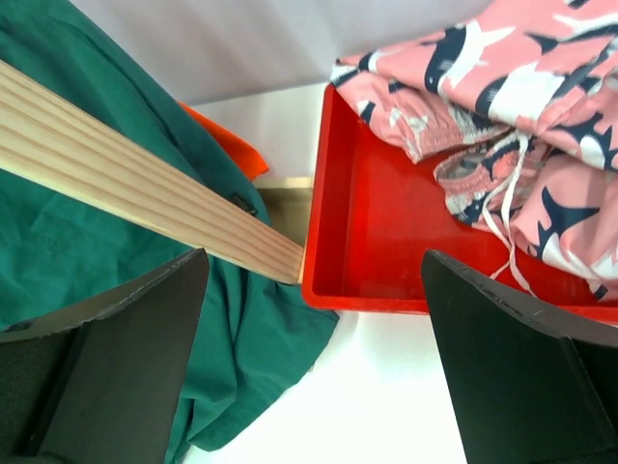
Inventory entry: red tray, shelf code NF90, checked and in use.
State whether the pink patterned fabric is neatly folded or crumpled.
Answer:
Crumpled
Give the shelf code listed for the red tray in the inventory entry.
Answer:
The shelf code listed for the red tray is NF90.
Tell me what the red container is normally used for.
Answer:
Holding or carrying things
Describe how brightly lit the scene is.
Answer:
Brightly lit
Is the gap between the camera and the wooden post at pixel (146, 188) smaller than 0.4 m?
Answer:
yes
